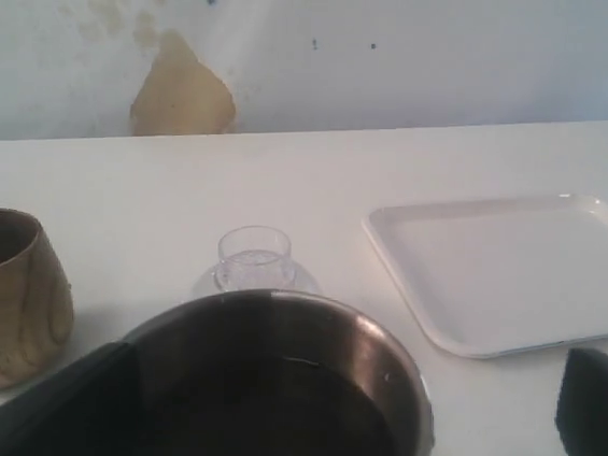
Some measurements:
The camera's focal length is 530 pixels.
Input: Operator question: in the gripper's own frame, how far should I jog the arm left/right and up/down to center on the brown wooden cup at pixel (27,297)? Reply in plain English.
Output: The sideways and vertical offset from the gripper's axis to the brown wooden cup at pixel (27,297) is 6.2 inches to the left and 1.9 inches down.
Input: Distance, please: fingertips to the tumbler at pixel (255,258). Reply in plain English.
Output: The tumbler at pixel (255,258) sits 7.0 inches from the gripper's fingertips.
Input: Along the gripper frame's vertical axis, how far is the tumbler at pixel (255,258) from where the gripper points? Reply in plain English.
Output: The TCP, moving up or down in the gripper frame to center on the tumbler at pixel (255,258), needs to go 1.7 inches down.
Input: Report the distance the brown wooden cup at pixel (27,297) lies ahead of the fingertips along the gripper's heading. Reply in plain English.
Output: Counting only the direction the gripper points, the brown wooden cup at pixel (27,297) is ahead of the jaw tips by 5.3 inches.
